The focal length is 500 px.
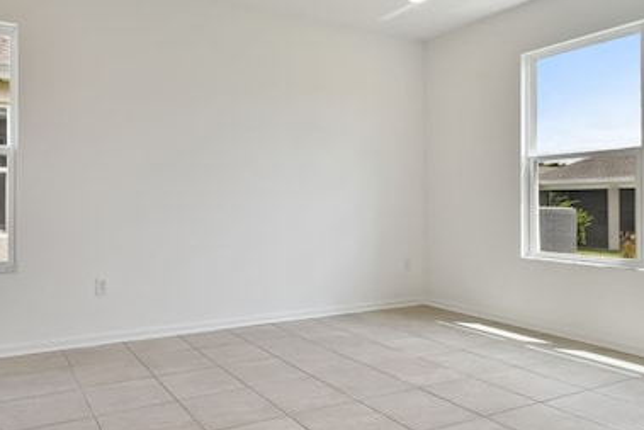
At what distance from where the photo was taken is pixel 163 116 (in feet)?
12.3

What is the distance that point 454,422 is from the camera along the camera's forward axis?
257cm

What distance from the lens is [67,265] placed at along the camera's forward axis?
3.34m

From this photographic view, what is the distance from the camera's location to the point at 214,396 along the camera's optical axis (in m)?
2.69

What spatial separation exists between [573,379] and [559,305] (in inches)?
43.9

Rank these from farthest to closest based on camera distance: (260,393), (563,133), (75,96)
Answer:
(563,133) → (75,96) → (260,393)

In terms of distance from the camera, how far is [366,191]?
497cm

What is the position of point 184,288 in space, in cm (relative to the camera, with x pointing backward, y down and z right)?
(-389, 58, -112)

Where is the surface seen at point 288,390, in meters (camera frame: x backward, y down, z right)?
(-2.86, 0.99, -0.21)

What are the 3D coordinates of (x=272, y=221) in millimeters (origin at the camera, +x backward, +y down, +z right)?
(-4366, 55, -456)

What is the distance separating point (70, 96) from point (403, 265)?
3519 mm

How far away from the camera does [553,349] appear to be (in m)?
3.92

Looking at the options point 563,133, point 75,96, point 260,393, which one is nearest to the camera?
point 260,393

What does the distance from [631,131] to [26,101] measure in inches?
169

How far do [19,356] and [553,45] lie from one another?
4647mm

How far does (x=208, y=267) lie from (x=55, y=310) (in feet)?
3.96

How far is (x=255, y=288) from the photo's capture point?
428cm

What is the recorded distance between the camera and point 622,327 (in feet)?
12.9

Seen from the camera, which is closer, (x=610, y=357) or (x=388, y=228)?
(x=610, y=357)

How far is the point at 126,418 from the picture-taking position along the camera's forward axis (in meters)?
2.35

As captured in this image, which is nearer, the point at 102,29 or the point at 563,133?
the point at 102,29

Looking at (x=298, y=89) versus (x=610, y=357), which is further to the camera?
(x=298, y=89)

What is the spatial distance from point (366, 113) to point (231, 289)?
2.16 metres
